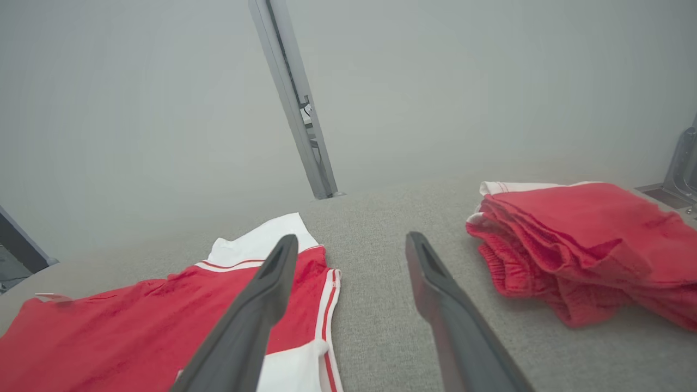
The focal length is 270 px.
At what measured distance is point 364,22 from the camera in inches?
22.18

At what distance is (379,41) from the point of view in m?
0.578

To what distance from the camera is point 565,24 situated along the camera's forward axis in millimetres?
538

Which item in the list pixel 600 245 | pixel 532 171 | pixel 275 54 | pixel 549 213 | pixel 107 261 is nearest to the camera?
pixel 600 245

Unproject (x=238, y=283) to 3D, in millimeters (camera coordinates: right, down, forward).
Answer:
(-114, 69, 280)

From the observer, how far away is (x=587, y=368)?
0.159 m

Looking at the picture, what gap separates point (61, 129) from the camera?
0.682 meters

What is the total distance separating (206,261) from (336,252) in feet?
0.566

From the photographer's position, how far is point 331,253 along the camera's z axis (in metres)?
0.306

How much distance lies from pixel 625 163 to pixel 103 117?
4.456 ft

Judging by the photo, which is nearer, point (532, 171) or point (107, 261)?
point (532, 171)

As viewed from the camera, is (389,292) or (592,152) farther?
(592,152)

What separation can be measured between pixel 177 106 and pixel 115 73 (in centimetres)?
15.6

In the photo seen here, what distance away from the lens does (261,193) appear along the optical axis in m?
0.761

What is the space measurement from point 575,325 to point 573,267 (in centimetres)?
5.3

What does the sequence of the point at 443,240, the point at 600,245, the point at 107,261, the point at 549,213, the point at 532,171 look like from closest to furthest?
1. the point at 600,245
2. the point at 549,213
3. the point at 443,240
4. the point at 532,171
5. the point at 107,261

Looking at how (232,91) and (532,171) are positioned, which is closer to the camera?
(532,171)

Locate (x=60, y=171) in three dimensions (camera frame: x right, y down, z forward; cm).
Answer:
(-82.3, -13.2, 74.1)

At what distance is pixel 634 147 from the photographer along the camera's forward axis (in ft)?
2.149

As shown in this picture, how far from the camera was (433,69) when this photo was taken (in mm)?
598

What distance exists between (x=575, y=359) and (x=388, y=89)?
0.603 meters

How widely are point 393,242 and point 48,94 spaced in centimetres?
93.7

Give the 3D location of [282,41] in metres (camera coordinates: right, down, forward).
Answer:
(-0.145, -0.394, 0.595)
